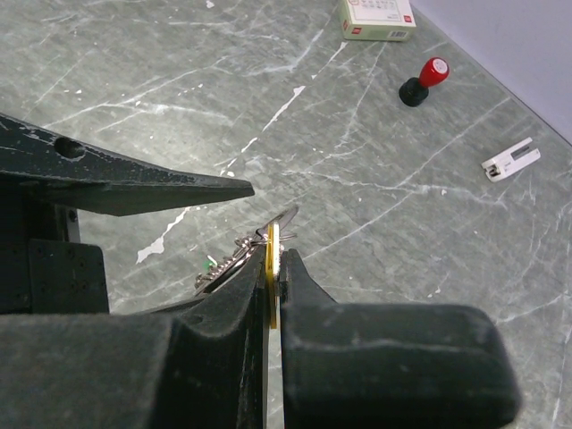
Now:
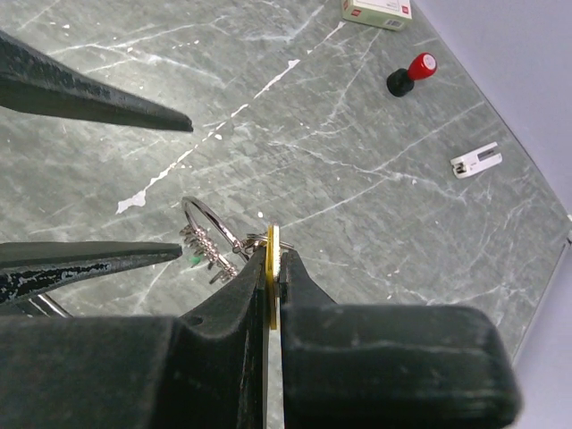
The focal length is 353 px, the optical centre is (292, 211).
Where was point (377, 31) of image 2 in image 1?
[382, 45]
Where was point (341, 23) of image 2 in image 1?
[344, 43]
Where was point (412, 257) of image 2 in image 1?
[453, 274]
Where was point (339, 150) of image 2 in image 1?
[357, 170]
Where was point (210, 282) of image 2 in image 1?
hidden
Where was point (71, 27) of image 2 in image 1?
[83, 91]
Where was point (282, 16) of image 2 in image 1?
[283, 47]
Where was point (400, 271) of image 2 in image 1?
[442, 290]
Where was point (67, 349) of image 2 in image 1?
on the gripper
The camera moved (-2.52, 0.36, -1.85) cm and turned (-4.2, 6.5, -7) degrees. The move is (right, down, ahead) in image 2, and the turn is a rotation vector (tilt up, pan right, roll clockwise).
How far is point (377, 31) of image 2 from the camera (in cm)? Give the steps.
Same point in image 1: (382, 45)
Lens distortion: small
Corrected for the turn = (382, 45) rotated by (4.2, -6.5, 7) degrees = (364, 27)
Parallax in x = 364 − 377 = -13 px
Pixels from centre = 364 − 292 = 72 px
Depth = (focal length × move right − pixels from centre × move ahead) ÷ parallax = (353 × (-2.52) − 72 × (-1.85)) ÷ (-13) = (-889.56 − (-133.2)) ÷ (-13) = -756.36 ÷ (-13) = 58.2 cm
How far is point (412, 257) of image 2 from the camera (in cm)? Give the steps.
Same point in image 1: (453, 274)
Lens distortion: small
Corrected for the turn = (453, 274) rotated by (4.2, -6.5, 7) degrees = (399, 261)
Parallax in x = 399 − 412 = -13 px
Pixels from centre = 399 − 292 = 107 px
Depth = (focal length × move right − pixels from centre × move ahead) ÷ parallax = (353 × (-2.52) − 107 × (-1.85)) ÷ (-13) = (-889.56 − (-197.95)) ÷ (-13) = -691.61 ÷ (-13) = 53.2 cm
